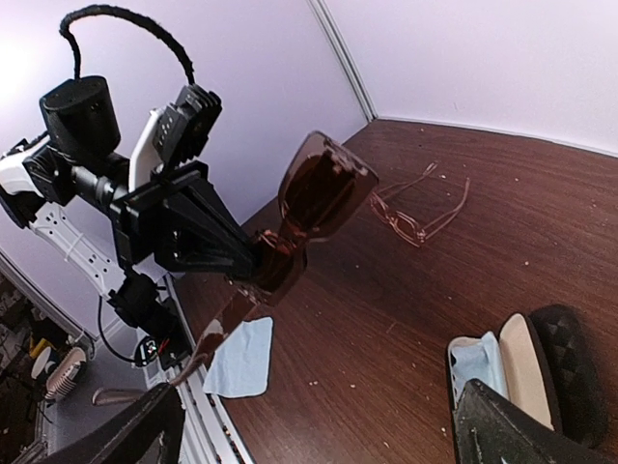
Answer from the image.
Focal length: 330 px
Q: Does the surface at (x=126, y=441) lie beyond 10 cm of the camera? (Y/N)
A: N.
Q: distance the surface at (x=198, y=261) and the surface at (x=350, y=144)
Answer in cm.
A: Approx. 67.5 cm.
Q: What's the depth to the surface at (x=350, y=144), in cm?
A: Approx. 84.2 cm.
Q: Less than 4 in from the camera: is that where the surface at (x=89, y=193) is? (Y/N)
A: N.
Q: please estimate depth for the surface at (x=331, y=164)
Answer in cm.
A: Approx. 16.4 cm.
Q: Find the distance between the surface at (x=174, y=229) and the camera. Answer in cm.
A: Approx. 22.5 cm.
